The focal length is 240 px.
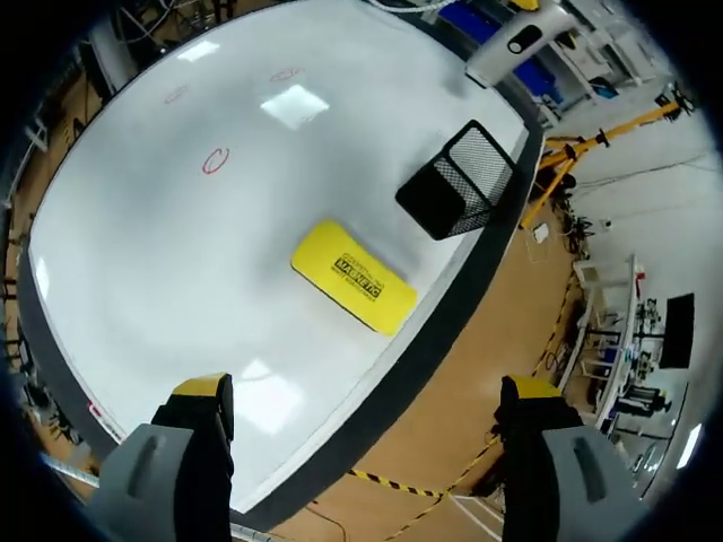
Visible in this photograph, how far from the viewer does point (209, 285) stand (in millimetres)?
181

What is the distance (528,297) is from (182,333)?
183.2 centimetres

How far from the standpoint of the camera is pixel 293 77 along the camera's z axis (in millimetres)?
217

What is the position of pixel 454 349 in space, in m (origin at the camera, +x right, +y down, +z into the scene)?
(0.480, 0.403, 1.208)

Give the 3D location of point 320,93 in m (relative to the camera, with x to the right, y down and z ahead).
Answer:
(-0.058, -0.227, 0.227)

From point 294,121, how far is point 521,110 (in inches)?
21.08

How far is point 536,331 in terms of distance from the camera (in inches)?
57.00

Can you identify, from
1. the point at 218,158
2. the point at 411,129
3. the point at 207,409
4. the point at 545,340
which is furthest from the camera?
the point at 545,340

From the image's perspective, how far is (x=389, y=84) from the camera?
0.260 metres

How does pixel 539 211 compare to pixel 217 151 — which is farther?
pixel 539 211

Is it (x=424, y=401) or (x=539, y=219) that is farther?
(x=539, y=219)

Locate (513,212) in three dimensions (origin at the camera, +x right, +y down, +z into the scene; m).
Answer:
(0.230, -0.100, 0.315)

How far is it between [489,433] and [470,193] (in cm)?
182.0

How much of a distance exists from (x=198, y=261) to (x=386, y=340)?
19.8 centimetres

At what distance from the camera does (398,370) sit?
237 millimetres

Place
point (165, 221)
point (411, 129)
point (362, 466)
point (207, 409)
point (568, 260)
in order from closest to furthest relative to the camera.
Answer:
1. point (207, 409)
2. point (165, 221)
3. point (411, 129)
4. point (362, 466)
5. point (568, 260)

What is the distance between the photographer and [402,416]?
1087 millimetres

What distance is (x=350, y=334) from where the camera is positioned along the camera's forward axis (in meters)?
0.220

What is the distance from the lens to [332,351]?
213mm

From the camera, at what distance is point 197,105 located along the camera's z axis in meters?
0.176

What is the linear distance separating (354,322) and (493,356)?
1.417 meters

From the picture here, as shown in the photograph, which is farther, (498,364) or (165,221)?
(498,364)

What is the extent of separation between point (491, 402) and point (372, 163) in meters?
1.653
